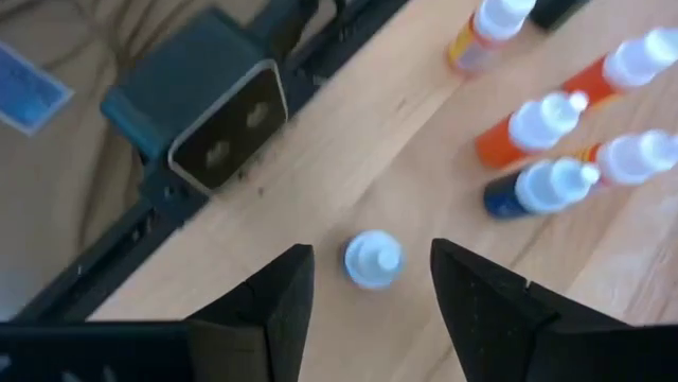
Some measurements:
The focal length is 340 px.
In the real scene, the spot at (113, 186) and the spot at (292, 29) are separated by forty centimetres, point to point.
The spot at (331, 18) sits sixteen centimetres from the camera.
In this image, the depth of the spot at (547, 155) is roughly sixteen centimetres.
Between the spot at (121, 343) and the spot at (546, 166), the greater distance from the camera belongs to the spot at (546, 166).
